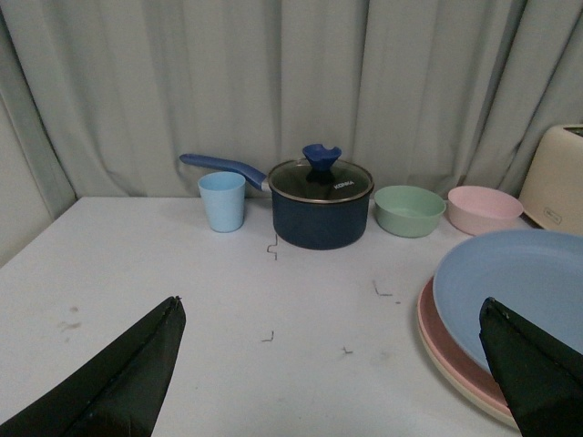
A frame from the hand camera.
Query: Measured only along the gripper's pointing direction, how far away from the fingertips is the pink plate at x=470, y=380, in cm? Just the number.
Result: 13.8
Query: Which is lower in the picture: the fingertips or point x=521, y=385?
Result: point x=521, y=385
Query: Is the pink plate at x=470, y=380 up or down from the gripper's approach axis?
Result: down
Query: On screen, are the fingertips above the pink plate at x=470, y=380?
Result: yes
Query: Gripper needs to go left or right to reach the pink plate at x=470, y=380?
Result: right
